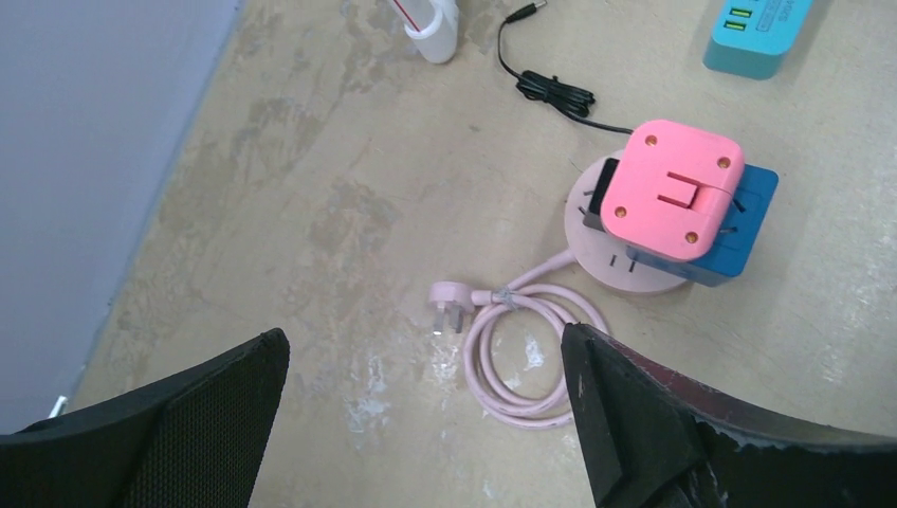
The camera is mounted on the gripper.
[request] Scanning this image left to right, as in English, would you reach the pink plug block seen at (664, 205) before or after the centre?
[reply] after
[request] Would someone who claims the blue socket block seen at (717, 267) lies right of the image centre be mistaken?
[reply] no
